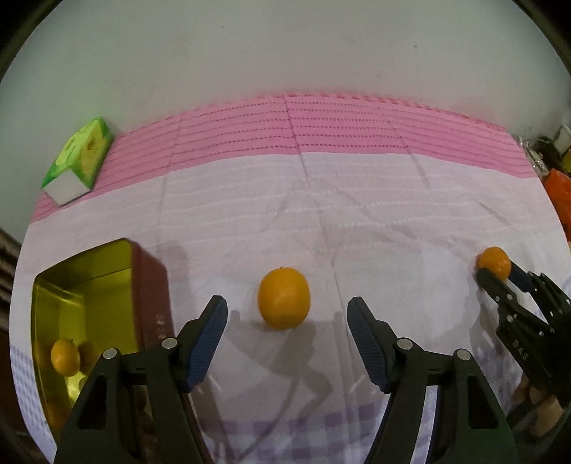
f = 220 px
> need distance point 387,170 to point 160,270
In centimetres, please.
23.8
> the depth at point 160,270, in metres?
0.150
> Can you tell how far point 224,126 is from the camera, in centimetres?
25.0
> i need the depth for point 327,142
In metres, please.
0.229
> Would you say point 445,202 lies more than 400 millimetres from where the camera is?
Nope.
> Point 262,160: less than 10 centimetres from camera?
Nope.
